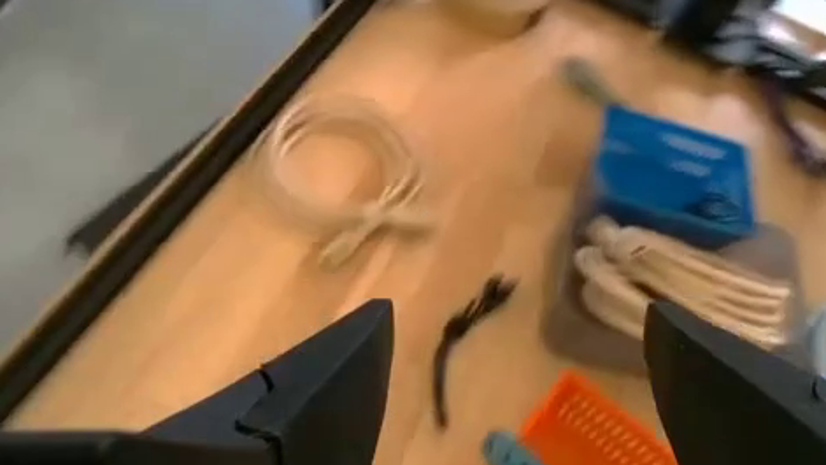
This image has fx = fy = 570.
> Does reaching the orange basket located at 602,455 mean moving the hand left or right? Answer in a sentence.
In the photo, the orange basket located at 602,455 is found to the right of the gripper.
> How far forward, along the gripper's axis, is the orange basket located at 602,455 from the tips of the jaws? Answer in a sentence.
Along where the gripper points, the separation between its tips and the orange basket located at 602,455 is 21.1 centimeters.
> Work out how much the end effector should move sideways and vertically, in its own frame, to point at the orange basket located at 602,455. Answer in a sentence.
Aligning the claw with the orange basket located at 602,455 in gripper coordinates takes 8.2 centimeters to the right and 22.1 centimeters down.
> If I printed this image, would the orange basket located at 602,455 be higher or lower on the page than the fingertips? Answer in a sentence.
In the image, the orange basket located at 602,455 appears lower than the fingertips.
